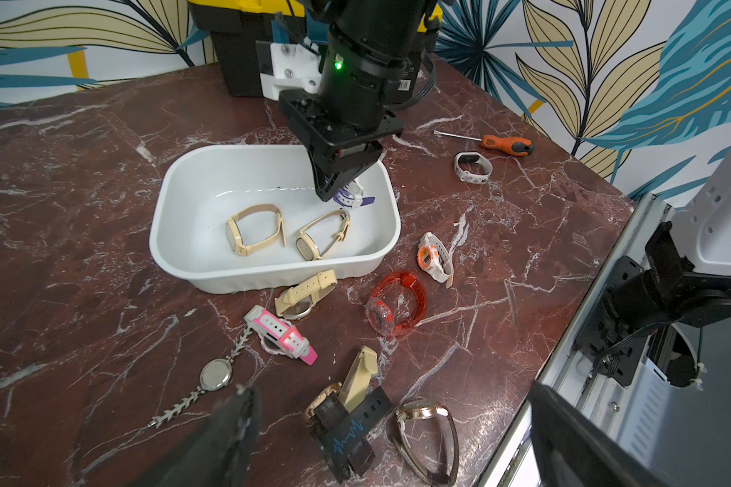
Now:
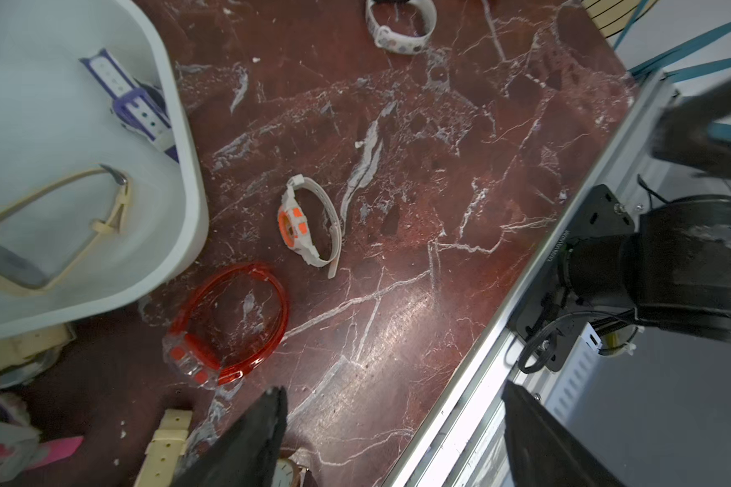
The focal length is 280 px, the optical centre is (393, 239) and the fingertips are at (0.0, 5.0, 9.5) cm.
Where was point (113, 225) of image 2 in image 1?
[342, 238]
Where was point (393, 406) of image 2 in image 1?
[495, 387]
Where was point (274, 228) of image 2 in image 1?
[414, 261]
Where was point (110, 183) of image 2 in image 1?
[339, 220]
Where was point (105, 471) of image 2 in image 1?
[324, 381]
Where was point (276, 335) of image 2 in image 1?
[416, 320]
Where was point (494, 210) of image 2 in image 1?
[546, 266]
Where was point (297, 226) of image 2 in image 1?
[433, 253]
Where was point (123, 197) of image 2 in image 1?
[346, 225]
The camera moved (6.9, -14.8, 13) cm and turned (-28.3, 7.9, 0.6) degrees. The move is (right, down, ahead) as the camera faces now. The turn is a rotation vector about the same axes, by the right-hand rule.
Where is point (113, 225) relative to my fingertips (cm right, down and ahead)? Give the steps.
Match in image 1: (342, 238)
Lens distortion: small
Corrected for the turn = (342, 238) rotated by (28.3, -7.9, -0.6) degrees = (289, 84)
Parallax in x = 289 - 113 = 176 px
Pixels from centre = 289 - 393 = -104 px
Depth = (focal length * move right - pixels from centre * move ahead) / parallax = (280 * 6.9 - (-104) * 13) / 176 = (1932 - (-1352)) / 176 = 3284 / 176 = 18.7 cm
Right of the camera = (x - centre x) * depth / focal length = (113 - 393) * 18.7 / 280 = -18.7 cm
Down from the camera = (y - centre y) * depth / focal length = (225 - 239) * 18.7 / 280 = -0.9 cm
Offset = (right, down, depth) - fingertips = (-18.7, -0.9, 18.7) - (0.0, 5.0, 9.5) = (-18.7, -5.9, 9.2) cm
If I closed now, would that point be between the fingertips? no
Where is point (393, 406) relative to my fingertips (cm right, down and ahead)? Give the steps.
Match in image 1: (495, 387)
Lens distortion: small
Corrected for the turn = (495, 387) rotated by (28.3, -7.9, -0.6) degrees = (444, 234)
Parallax in y = 234 - 406 = -172 px
Pixels from centre = 234 - 239 = -5 px
Depth = (focal length * move down - pixels from centre * move ahead) / parallax = (280 * (-14.8) - (-5) * 13) / (-172) = (-4144 - (-65)) / (-172) = -4079 / (-172) = 23.7 cm
Right of the camera ~ 0.0 cm
Down from the camera ~ 13.3 cm
Offset = (right, down, depth) - fingertips = (0.0, 13.3, 23.7) - (0.0, 5.0, 9.5) = (0.0, 8.3, 14.2) cm
If I closed now, would that point be between the fingertips? no
